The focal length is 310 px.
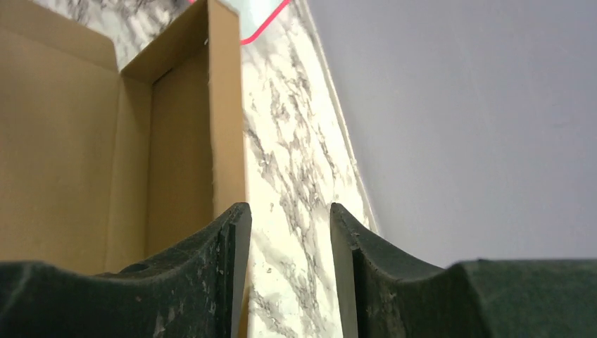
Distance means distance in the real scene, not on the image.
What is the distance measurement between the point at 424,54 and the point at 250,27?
1.014 ft

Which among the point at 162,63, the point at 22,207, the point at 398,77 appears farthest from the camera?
the point at 398,77

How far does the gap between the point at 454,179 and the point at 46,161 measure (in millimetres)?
552

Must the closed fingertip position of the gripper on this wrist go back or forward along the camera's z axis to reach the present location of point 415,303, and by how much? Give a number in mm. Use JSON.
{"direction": "back", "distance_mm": 103}

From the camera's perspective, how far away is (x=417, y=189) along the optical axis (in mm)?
573

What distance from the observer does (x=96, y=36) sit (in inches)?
10.80

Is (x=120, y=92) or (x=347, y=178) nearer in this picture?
(x=120, y=92)

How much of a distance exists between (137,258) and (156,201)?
0.050m

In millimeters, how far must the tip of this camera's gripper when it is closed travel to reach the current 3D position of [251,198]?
234

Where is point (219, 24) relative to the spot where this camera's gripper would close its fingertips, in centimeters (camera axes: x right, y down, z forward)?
(-5.1, -12.1, 6.3)

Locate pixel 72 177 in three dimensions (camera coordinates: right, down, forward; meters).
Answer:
(-0.178, 0.005, 0.237)

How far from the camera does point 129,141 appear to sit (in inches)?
10.91

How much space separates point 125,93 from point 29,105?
74mm

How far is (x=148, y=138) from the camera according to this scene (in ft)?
0.956

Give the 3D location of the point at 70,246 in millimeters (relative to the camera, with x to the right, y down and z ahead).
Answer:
(-172, 57, 225)

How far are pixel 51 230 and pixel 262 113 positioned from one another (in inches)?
10.82

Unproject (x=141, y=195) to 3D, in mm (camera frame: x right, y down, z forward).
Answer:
(-143, 22, 274)

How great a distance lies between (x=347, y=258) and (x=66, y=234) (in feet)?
0.760

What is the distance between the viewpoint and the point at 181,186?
9.57 inches

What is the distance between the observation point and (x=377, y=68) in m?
0.567

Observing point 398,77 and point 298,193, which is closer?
point 298,193

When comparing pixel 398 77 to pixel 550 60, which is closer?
pixel 550 60

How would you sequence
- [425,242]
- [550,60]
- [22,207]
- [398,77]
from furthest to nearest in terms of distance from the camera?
[425,242] > [398,77] > [550,60] > [22,207]

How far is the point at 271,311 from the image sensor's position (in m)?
0.359

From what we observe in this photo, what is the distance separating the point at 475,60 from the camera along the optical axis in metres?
0.473

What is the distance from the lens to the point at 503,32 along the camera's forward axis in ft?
1.459

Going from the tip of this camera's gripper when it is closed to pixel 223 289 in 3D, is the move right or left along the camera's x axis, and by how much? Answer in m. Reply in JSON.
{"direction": "left", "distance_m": 0.019}
